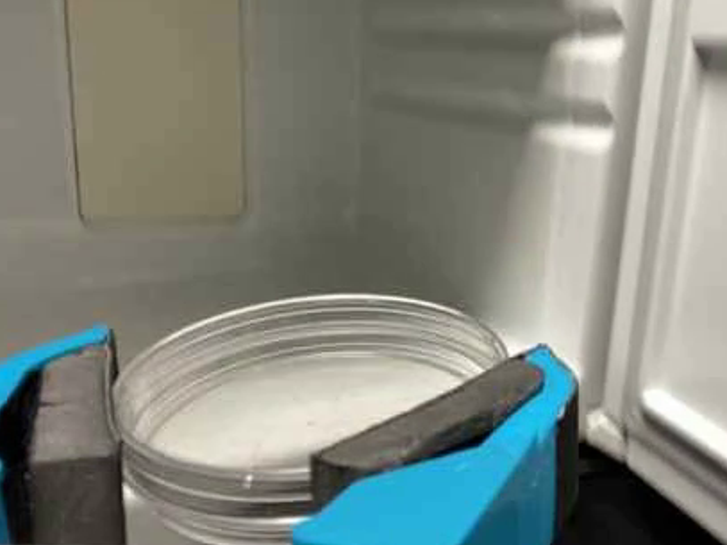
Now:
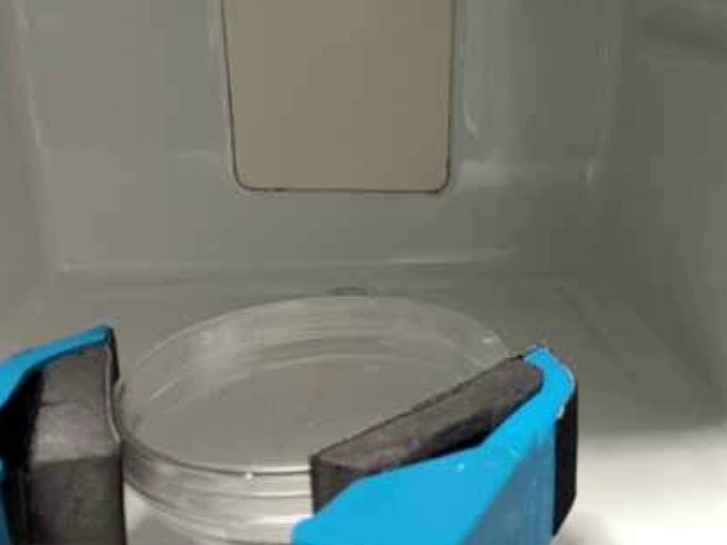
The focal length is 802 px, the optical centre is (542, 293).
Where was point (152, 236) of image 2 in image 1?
[5, 266]
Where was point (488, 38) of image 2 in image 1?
[268, 107]
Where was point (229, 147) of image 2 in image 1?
[69, 192]
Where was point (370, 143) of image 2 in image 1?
[182, 184]
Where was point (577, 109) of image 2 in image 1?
[335, 154]
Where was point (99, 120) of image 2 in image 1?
out of view
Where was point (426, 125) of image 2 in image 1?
[224, 169]
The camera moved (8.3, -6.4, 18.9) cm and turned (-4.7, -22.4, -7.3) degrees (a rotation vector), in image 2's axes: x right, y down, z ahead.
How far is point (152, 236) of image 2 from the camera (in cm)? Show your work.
Same point in image 1: (5, 266)
Lens distortion: small
Corrected for the turn = (5, 266) rotated by (4.7, 22.4, 7.3) degrees = (387, 168)
Shift in x = 387 - 152 = 235 px
Pixels from centre = 387 - 542 = -155 px
Depth = (focal length * move right - pixels from centre * move ahead) / shift = (802 * 8.3 - (-155) * 18.9) / 235 = (6656.6 - (-2929.5)) / 235 = 9586.1 / 235 = 40.8 cm
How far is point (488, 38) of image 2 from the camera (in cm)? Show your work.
Same point in image 1: (268, 107)
Lens distortion: small
Corrected for the turn = (268, 107) rotated by (4.7, 22.4, 7.3) degrees = (618, 33)
Shift in x = 618 - 488 = 130 px
Pixels from centre = 618 - 542 = 76 px
Depth = (focal length * move right - pixels from centre * move ahead) / shift = (802 * 8.3 - 76 * 18.9) / 130 = (6656.6 - 1436.4) / 130 = 5220.2 / 130 = 40.2 cm
